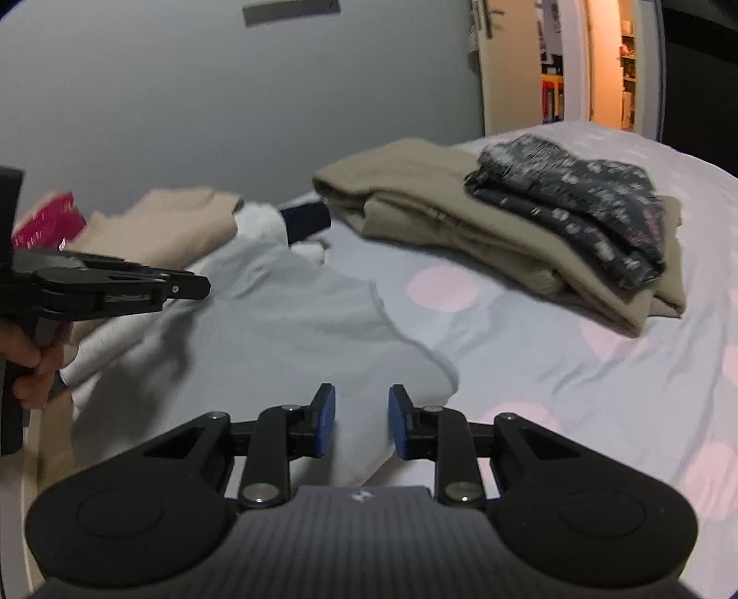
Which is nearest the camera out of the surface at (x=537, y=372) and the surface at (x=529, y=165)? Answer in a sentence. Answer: It looks like the surface at (x=537, y=372) is nearer.
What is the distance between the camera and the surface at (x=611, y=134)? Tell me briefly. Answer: Approximately 83.2 cm.
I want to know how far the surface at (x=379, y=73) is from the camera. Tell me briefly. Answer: Around 122.2 cm.
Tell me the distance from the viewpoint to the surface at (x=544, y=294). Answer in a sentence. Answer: It's roughly 29.2 cm from the lens.
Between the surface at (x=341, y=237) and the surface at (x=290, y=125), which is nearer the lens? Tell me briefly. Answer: the surface at (x=341, y=237)
